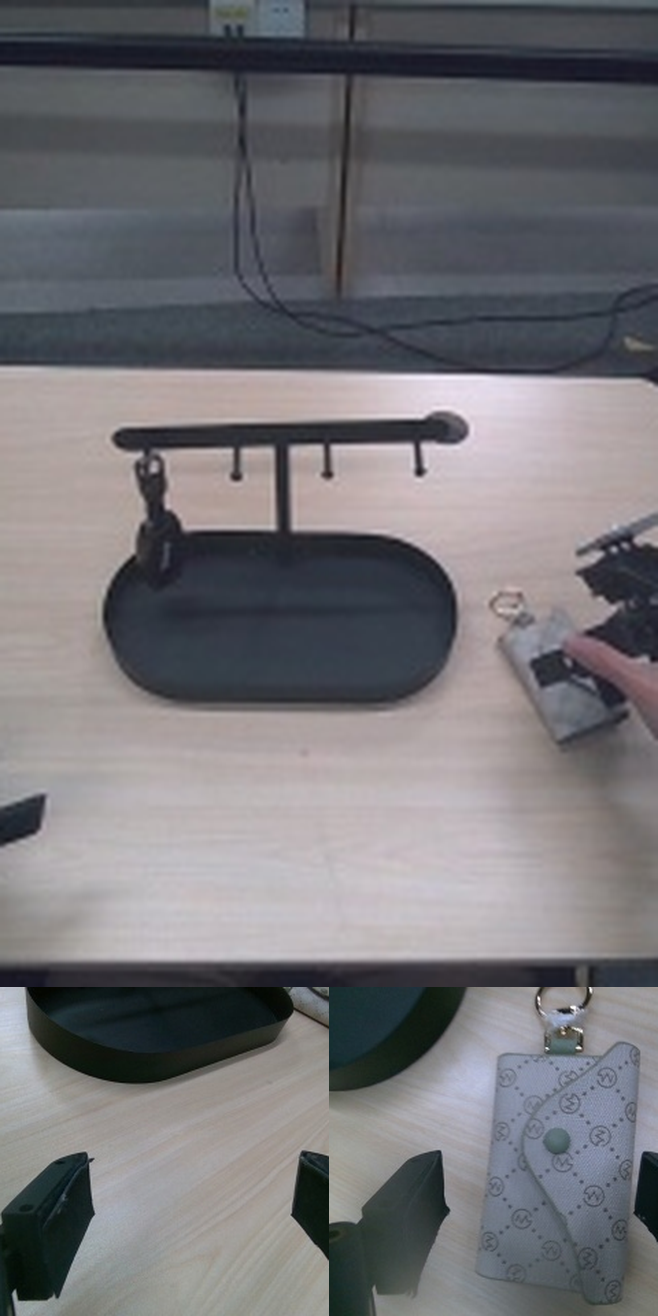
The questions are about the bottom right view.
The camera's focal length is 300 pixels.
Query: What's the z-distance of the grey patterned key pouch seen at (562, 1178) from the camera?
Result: 11.9 centimeters
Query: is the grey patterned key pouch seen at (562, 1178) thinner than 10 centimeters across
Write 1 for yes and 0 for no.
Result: 1
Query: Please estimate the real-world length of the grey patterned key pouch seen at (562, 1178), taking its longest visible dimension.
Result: 9.8 centimeters
